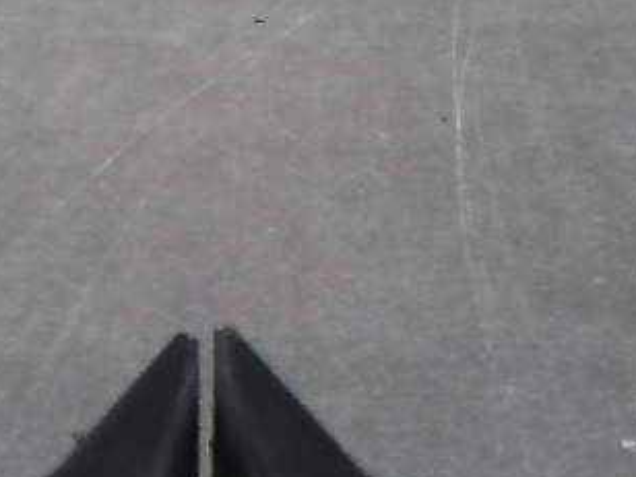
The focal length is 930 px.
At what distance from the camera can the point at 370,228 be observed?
0.33 metres

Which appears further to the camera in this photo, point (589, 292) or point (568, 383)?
point (589, 292)

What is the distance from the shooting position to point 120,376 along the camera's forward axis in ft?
0.88

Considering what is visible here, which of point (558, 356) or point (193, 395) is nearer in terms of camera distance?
point (193, 395)

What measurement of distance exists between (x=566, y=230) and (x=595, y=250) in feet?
0.04

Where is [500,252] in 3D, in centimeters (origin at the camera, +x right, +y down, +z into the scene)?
(6.0, 0.4, 32.4)

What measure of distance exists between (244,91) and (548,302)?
0.16 metres

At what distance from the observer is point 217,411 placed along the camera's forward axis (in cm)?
10.5

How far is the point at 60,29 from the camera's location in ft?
1.40

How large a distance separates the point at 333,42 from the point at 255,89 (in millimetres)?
58

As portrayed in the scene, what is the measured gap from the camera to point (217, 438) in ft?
0.36

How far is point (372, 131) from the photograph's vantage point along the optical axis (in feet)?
1.23

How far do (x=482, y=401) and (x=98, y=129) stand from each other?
18.3cm

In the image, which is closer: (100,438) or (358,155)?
(100,438)

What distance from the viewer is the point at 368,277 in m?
0.31

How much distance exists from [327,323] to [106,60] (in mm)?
183

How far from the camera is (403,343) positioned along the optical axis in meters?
0.29

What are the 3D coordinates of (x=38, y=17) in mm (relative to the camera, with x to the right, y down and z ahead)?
(-136, -107, 436)

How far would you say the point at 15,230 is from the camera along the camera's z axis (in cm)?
31.4

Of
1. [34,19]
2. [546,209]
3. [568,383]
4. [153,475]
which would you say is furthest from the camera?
[34,19]

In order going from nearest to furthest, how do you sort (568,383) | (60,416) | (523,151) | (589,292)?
(60,416), (568,383), (589,292), (523,151)

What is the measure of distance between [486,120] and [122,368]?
0.19 metres

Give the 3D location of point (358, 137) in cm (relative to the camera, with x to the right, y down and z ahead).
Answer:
(1.6, -4.0, 37.3)
